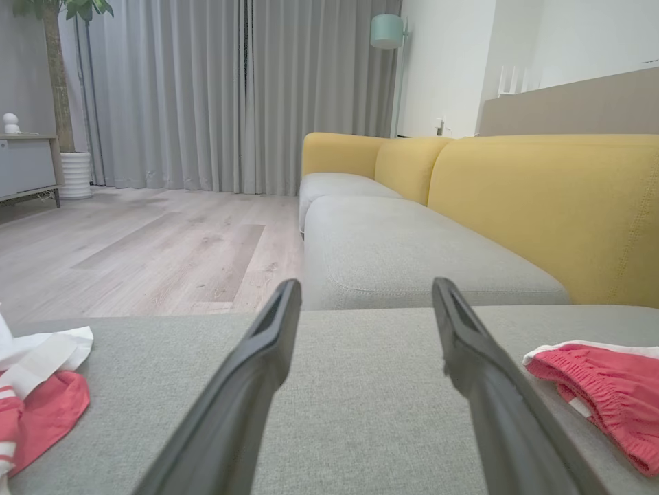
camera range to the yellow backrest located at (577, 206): 0.747 metres
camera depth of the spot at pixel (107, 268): 1.547 metres
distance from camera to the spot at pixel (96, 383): 0.302 metres
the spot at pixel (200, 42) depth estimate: 3.315 metres
